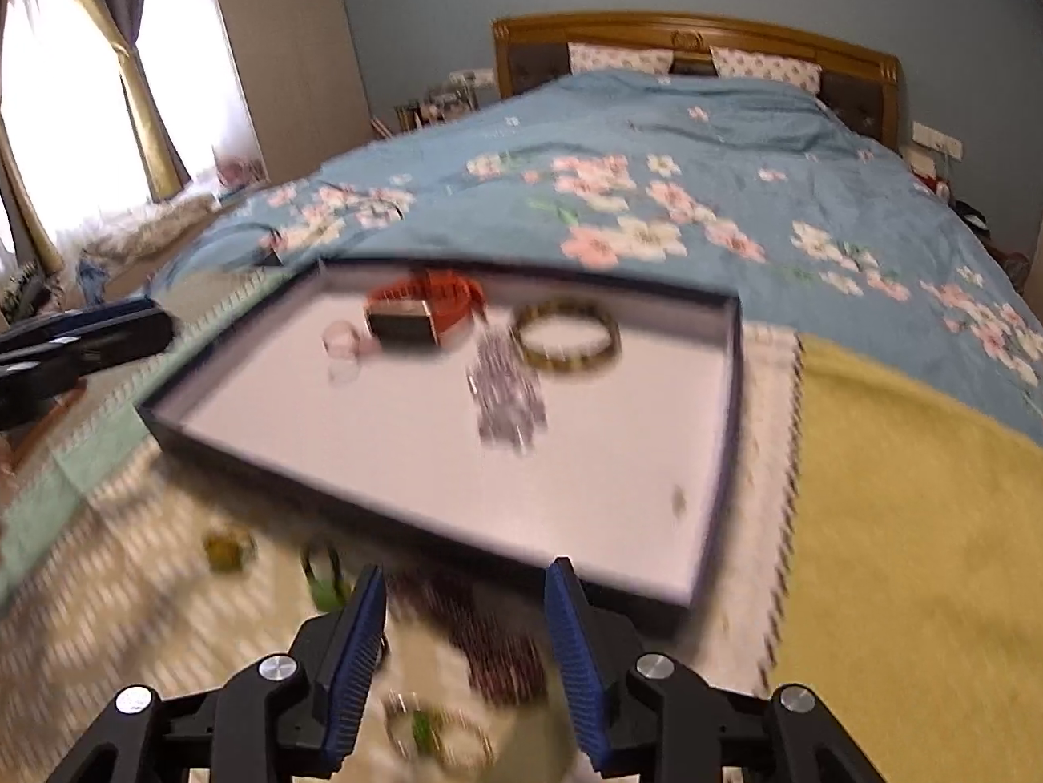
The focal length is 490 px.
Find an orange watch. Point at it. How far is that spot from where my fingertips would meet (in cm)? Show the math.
Where the fingertips would meet: at (466, 591), depth ≈ 12.9 cm
Orange watch: at (412, 311), depth ≈ 26.7 cm
Forward = object depth - fingertip depth = 26.7 - 12.9 = 13.8 cm
Right of the fingertips ≈ -2.9 cm
Down from the fingertips ≈ -11.8 cm
Distance = √(forward² + right² + down²) = √(13.8² + (-2.9)² + (-11.8)²) = 18.4 cm
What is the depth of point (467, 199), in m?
0.59
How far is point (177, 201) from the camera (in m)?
1.85
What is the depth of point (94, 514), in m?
0.23
